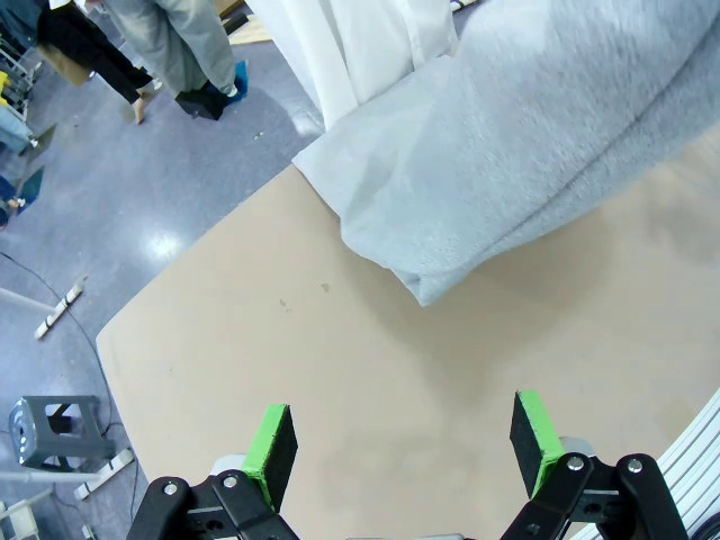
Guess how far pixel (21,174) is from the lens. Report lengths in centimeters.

243.8 cm

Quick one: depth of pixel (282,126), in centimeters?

171.9 cm

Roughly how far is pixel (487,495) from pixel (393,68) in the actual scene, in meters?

0.567 m

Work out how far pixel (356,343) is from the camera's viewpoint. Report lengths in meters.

0.457 m

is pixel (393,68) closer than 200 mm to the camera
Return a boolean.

false

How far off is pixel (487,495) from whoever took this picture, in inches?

14.5 in

